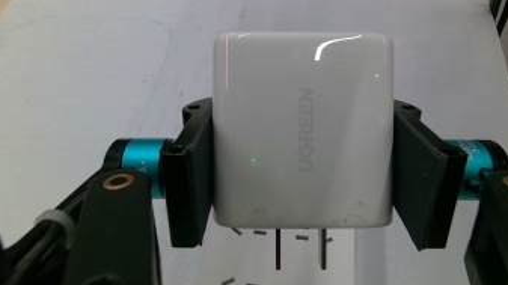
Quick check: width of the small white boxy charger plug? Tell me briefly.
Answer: Best guess: 4.8 cm.
